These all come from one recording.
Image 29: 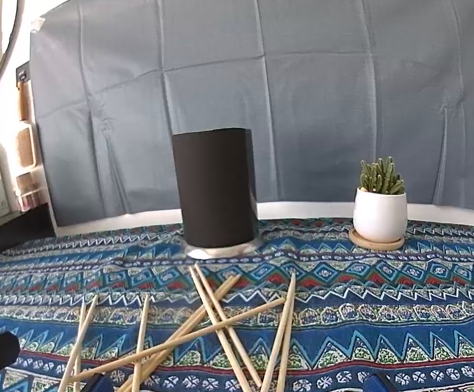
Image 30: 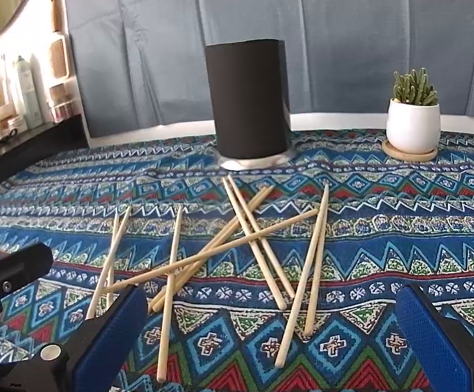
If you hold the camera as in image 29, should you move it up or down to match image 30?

down

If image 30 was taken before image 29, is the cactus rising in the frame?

no

